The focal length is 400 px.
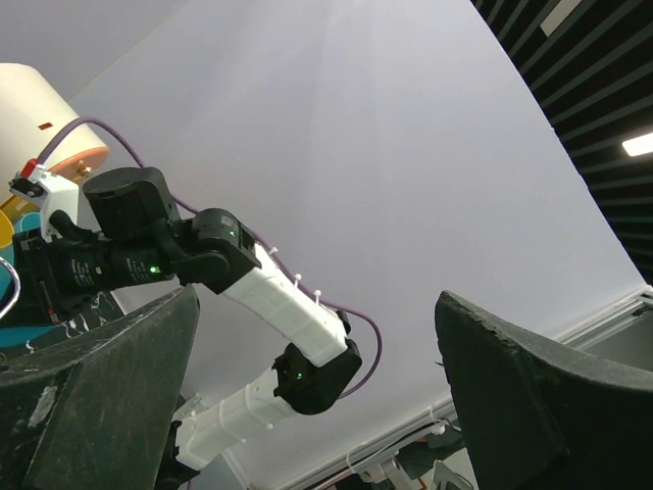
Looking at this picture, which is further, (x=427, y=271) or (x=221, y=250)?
(x=427, y=271)

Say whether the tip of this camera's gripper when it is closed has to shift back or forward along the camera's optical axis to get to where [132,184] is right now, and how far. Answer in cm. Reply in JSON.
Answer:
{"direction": "forward", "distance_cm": 21.4}

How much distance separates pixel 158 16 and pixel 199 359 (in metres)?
0.768

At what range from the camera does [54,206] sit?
0.406 meters

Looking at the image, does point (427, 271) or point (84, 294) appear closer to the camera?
point (84, 294)

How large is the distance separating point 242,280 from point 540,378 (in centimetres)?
37.2

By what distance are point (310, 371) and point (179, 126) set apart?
0.635m

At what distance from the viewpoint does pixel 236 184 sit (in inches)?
33.82

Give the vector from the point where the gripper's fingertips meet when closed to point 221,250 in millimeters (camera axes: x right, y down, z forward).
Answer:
(-96, -16, 255)

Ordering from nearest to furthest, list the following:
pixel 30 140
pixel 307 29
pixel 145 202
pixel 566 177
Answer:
pixel 145 202 < pixel 30 140 < pixel 566 177 < pixel 307 29

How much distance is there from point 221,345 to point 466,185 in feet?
2.046

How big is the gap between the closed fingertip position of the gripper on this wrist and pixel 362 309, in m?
0.704

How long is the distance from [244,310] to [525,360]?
83.2 centimetres

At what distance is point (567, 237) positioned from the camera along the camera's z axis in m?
0.758

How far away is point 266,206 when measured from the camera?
85.0 centimetres

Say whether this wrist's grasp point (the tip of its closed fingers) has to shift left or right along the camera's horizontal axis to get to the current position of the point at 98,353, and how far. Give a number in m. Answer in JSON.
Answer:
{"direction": "left", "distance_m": 0.047}

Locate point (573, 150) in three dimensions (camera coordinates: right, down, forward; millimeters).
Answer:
(1919, -734, 2978)

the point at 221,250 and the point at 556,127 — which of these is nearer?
the point at 221,250

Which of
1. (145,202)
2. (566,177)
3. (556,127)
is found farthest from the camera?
(556,127)

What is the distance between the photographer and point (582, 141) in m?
2.828

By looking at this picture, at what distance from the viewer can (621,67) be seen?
2138mm

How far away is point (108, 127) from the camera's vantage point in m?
0.888

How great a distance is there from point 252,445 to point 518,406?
0.952 metres

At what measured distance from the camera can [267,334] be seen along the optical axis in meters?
0.881

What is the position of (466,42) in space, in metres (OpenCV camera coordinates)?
(0.279, -0.388, 0.747)

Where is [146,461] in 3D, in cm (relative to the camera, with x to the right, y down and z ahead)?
(-4.7, 5.8, 10.7)

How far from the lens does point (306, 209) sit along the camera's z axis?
83.5cm
